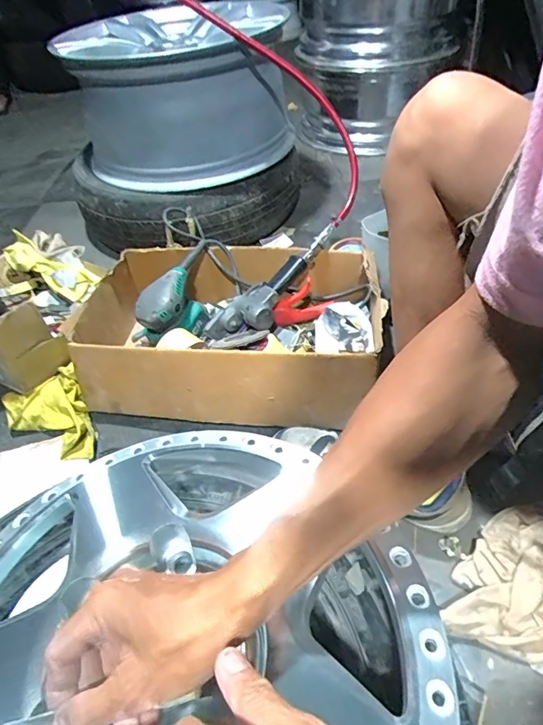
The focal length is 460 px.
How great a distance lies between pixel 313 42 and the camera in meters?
1.27

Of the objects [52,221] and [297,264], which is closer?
[297,264]

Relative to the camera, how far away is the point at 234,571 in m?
0.28

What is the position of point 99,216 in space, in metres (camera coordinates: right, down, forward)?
(-0.392, -0.332, 1.038)

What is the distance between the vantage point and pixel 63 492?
0.42m

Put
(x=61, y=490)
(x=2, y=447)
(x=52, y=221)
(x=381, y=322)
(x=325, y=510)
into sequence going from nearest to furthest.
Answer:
(x=325, y=510)
(x=61, y=490)
(x=381, y=322)
(x=2, y=447)
(x=52, y=221)

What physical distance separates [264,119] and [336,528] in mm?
965

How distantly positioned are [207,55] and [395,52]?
709 millimetres

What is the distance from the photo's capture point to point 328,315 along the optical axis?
2.411 ft

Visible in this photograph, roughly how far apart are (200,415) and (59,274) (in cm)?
50.7

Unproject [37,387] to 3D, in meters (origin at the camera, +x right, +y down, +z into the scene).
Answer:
(-0.402, 0.042, 0.784)

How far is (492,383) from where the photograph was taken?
283 mm

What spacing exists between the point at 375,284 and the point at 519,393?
1.512 feet

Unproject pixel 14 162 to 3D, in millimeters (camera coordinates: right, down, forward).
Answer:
(-893, -695, 1589)

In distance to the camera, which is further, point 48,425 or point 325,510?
point 48,425

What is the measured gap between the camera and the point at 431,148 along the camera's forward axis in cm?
42.4

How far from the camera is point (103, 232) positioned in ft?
3.52

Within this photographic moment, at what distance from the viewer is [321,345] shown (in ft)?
2.31

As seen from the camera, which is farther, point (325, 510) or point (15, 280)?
point (15, 280)

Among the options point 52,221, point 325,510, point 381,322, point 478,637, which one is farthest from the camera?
point 52,221

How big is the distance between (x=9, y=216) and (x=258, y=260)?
3.240 feet

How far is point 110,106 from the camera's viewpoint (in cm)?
89.5

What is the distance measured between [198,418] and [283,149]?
0.66 m
